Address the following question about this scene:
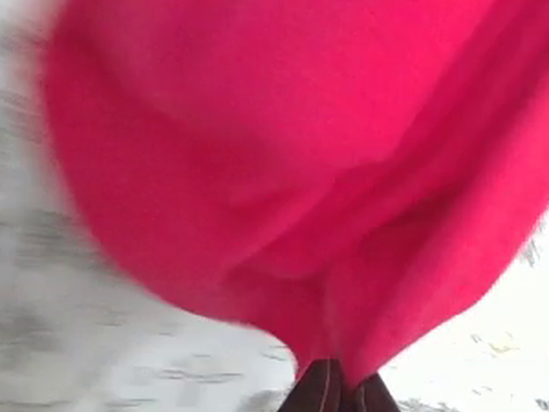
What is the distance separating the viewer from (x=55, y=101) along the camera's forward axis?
18.1 centimetres

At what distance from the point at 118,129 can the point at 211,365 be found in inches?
3.03

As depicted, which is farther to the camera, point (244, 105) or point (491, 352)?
point (491, 352)

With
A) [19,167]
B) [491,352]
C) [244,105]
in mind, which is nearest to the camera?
[244,105]

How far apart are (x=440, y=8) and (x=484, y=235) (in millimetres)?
54

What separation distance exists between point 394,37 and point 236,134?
4.1 cm

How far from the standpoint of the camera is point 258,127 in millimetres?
165

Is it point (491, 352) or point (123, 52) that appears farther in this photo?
point (491, 352)

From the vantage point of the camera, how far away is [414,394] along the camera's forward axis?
0.738 ft

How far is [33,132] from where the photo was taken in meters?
0.19

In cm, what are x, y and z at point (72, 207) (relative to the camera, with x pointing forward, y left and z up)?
(19.3, 5.2, -0.1)

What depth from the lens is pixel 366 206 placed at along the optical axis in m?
0.18

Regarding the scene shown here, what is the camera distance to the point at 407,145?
0.17 meters

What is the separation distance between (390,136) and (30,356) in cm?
12.0

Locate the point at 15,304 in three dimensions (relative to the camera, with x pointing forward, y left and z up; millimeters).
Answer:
(202, 70, -27)

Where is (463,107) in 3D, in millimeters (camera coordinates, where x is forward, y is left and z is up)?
(170, -45, 23)

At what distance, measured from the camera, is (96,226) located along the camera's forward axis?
0.626ft

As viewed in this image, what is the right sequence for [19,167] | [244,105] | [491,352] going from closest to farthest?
[244,105]
[19,167]
[491,352]

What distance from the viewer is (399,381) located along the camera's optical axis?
0.731ft

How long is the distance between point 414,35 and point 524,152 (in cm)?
3.9

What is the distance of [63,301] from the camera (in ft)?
0.67

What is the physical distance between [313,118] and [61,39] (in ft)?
0.21
